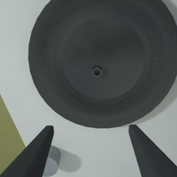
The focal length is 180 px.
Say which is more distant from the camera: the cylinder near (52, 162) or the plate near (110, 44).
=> It would be the cylinder.
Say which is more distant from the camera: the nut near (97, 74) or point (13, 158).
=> It would be point (13, 158).
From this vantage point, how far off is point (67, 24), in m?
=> Looks like 0.264 metres.
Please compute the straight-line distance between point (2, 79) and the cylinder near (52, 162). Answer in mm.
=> About 175 millimetres apart.
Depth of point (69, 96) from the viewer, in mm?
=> Estimated at 306 millimetres.
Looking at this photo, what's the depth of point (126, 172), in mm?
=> It's roughly 379 millimetres from the lens.
